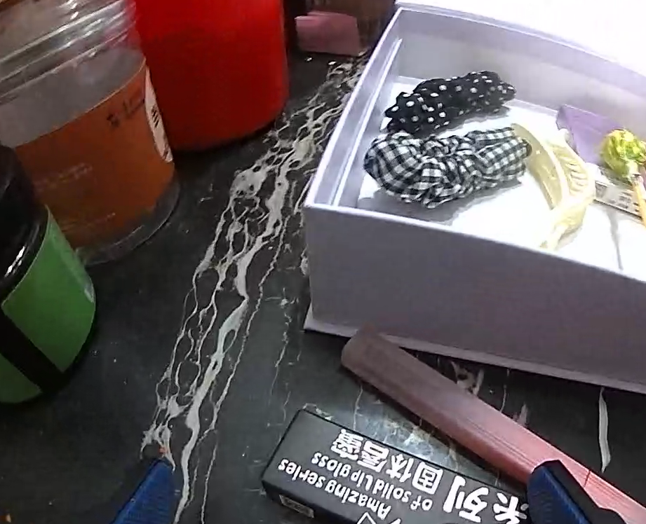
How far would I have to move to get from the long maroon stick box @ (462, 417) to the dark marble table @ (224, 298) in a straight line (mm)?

My estimate is 101 mm.

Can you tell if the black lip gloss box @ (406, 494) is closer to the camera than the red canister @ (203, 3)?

Yes

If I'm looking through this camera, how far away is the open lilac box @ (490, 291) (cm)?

It's 11.8 cm away.

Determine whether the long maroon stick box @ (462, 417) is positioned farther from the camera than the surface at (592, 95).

No

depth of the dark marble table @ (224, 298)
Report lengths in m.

Somewhere near 0.169 m.

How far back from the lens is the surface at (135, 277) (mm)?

Looks like 178 mm.

